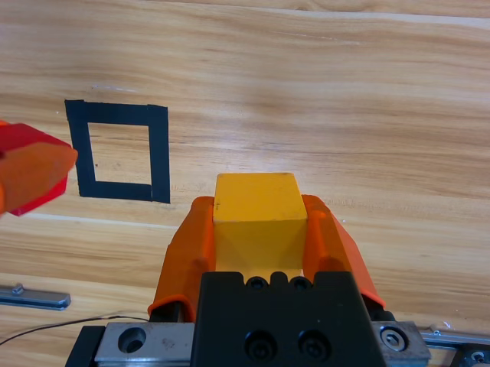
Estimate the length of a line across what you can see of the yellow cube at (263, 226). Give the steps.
Physical span ≈ 3.9 cm
Edges: (214, 227), (306, 226)
Apparent span = √((306 - 214)² + (227 - 226)²) = 92 px
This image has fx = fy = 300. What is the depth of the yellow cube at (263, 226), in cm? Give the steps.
Distance = focal length · physical span / apparent span = 300 · 3.9 / 92 = 12.7 cm
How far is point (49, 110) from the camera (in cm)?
29.5
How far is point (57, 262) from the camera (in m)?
0.367
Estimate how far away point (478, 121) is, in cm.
27.1
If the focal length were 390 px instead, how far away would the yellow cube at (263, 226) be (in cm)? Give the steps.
Distance = focal length · physical span / apparent span = 390 · 3.9 / 92 = 16.5 cm
